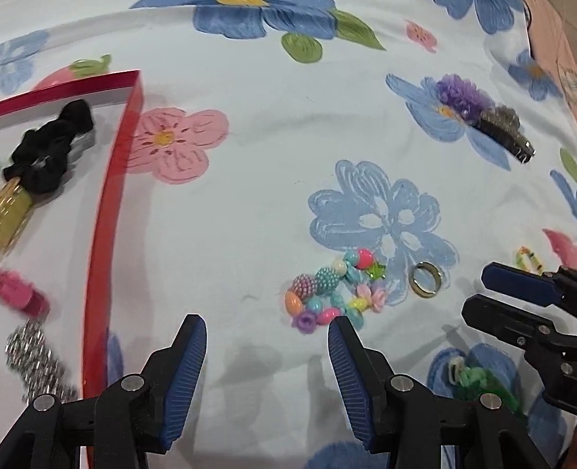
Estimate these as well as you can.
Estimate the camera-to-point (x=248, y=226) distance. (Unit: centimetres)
18.0

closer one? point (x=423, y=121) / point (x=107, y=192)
point (x=107, y=192)

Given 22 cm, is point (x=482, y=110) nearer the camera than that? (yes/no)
No.

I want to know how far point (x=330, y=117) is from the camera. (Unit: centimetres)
24.4

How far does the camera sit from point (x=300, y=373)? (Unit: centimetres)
14.1

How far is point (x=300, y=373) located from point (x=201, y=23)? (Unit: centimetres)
34.6

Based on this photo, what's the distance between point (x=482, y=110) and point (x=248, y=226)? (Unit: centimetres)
32.9

